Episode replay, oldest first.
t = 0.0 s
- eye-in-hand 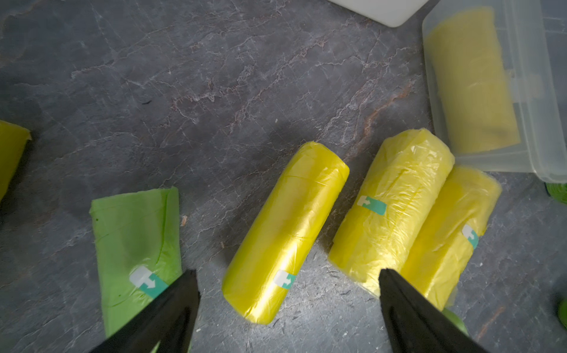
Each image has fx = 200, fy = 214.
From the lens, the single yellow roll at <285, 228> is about 14.8 cm away.
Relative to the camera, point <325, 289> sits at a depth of 19.7 cm.
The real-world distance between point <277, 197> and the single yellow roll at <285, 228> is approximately 2.4 cm.
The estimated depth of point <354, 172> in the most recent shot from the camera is 21.0 cm.
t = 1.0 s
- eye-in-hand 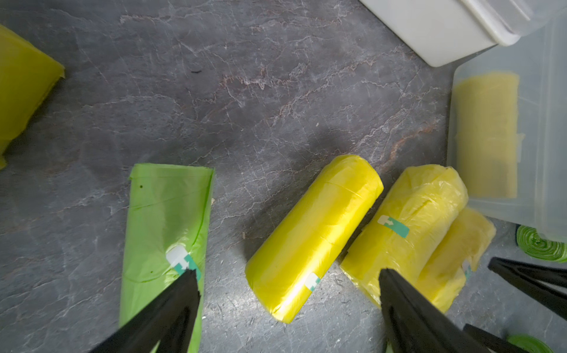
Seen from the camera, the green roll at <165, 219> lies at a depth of 11.8 cm.
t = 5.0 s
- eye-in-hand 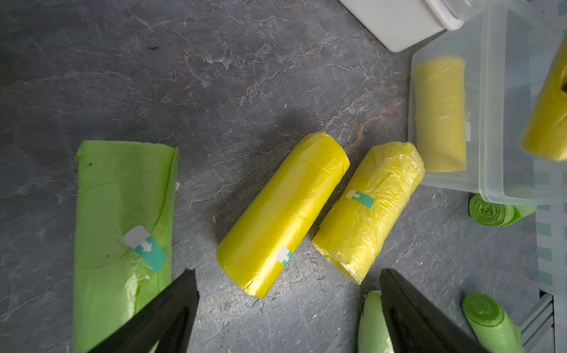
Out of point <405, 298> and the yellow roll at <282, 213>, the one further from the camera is the yellow roll at <282, 213>.
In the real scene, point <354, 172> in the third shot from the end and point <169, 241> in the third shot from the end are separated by 17.7 cm, point to point.
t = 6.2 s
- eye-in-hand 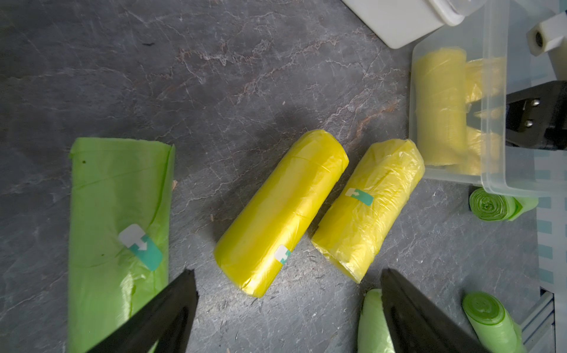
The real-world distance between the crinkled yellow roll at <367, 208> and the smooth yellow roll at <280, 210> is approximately 8.5 cm.
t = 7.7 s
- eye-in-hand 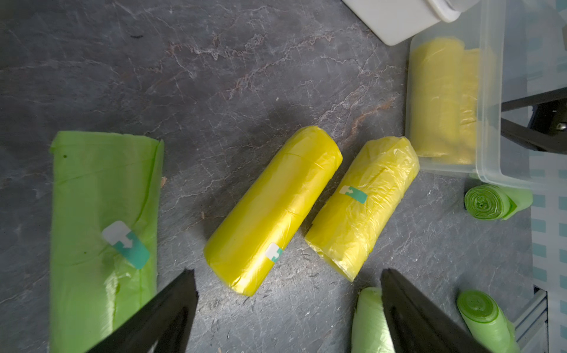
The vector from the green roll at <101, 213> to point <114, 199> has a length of 0.8 cm.
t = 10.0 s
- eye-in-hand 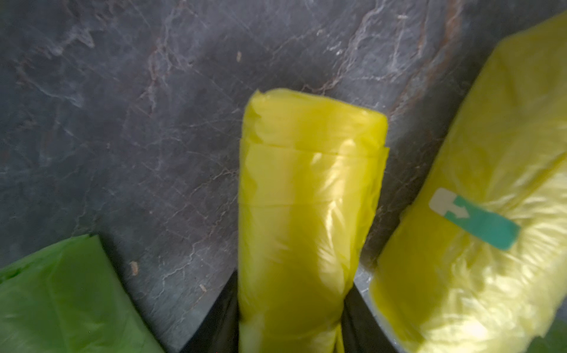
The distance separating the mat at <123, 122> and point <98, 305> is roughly 7.9 cm.
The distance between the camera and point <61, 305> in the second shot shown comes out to 13.9 cm.
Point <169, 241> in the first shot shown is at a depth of 14.2 cm.
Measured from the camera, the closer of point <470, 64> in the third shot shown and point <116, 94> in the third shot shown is point <116, 94> in the third shot shown.
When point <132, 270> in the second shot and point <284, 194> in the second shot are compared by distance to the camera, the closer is point <132, 270> in the second shot.
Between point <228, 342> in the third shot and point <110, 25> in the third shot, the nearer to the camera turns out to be point <110, 25> in the third shot.
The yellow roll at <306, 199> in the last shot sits 6.1 cm from the camera.
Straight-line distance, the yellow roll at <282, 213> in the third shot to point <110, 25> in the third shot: 18.0 cm.
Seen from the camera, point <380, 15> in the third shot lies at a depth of 21.7 cm.
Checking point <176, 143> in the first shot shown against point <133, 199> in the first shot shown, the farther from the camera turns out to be point <176, 143> in the first shot shown.
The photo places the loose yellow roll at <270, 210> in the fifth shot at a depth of 14.6 cm.
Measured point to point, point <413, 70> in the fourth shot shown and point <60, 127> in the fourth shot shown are 36.5 cm apart.
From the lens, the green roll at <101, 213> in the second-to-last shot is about 10.4 cm away.
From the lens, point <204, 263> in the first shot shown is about 17.8 cm away.
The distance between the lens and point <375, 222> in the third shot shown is 18.2 cm.
